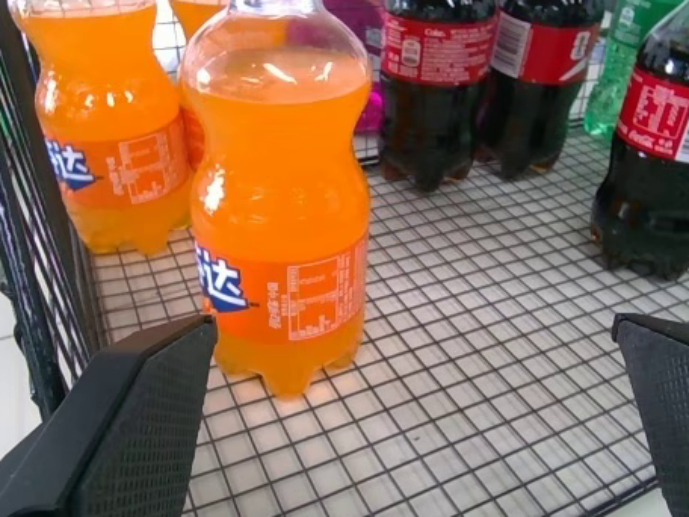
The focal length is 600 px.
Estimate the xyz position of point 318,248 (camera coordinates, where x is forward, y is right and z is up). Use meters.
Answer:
(0.196, -0.009, 0.003)

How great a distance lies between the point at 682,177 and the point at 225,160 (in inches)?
8.22

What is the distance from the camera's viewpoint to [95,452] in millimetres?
62

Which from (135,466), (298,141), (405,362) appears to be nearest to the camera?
(135,466)

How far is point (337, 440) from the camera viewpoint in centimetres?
21.9

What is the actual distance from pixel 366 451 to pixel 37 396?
151mm

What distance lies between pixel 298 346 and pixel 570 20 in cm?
24.1

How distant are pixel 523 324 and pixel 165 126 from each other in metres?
0.19

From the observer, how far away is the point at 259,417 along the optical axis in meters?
0.23

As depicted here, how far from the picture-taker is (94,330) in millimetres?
264

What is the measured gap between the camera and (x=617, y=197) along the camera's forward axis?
29.6cm

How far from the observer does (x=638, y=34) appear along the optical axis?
0.39m

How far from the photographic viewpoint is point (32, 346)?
80mm

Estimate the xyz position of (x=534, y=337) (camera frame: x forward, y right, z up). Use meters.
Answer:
(0.266, 0.085, -0.036)

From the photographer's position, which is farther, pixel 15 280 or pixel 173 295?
pixel 173 295

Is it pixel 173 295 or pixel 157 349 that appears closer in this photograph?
pixel 157 349

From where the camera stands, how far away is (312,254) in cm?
19.6

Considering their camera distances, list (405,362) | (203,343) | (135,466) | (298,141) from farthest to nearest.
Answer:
(405,362) → (298,141) → (203,343) → (135,466)

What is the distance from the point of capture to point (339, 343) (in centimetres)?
22.7

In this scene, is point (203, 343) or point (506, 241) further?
point (506, 241)

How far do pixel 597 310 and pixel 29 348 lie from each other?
0.26 meters

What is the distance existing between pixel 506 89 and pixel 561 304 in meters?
0.14

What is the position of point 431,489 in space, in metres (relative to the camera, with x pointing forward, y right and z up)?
(0.202, 0.030, -0.079)
